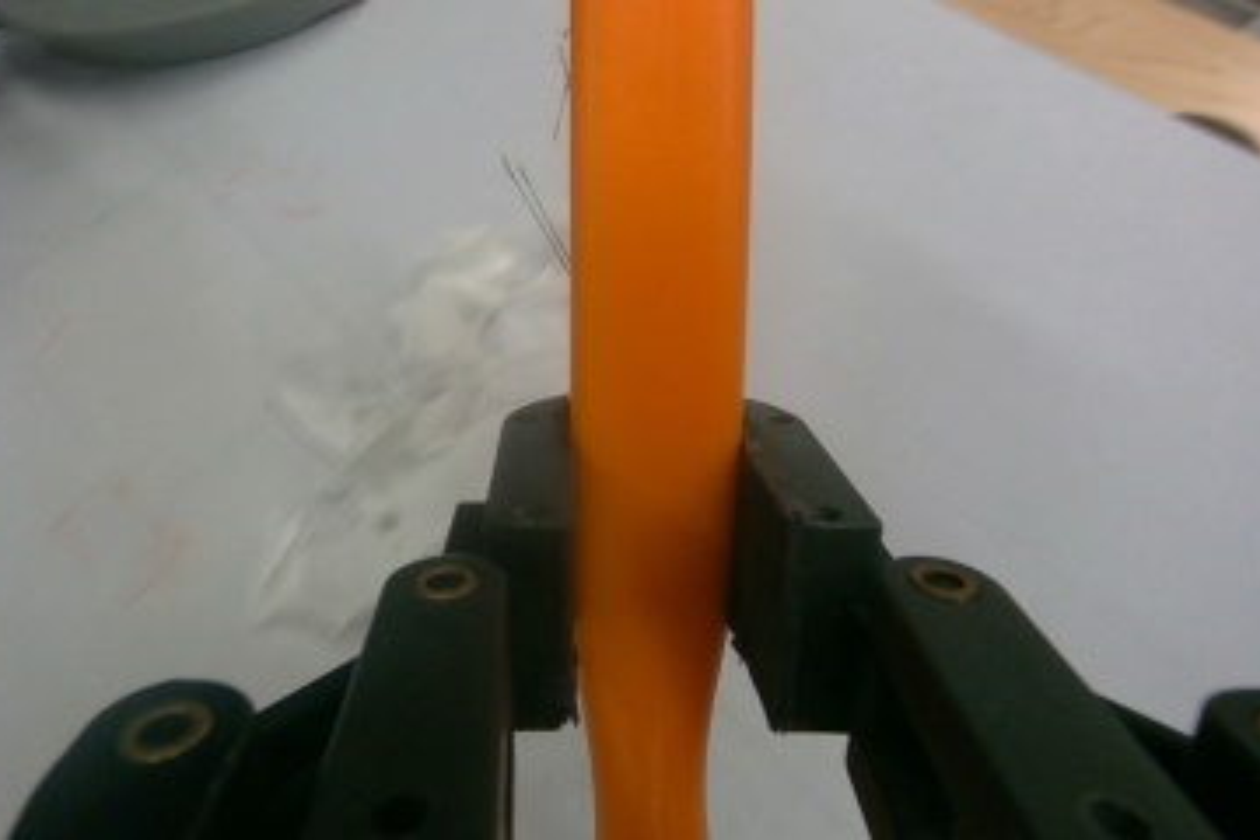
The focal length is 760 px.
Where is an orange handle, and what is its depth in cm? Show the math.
Position in the image: (656, 351)
Opposite edges: (572, 420), (740, 420)
Apparent span = 740 − 572 = 168 px
Real span ≈ 2.0 cm
Depth = focal length × real span / apparent span = 760 × 2.0 / 168 = 9.0 cm
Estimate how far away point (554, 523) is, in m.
0.08
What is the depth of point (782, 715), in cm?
7.9
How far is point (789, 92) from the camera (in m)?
0.32
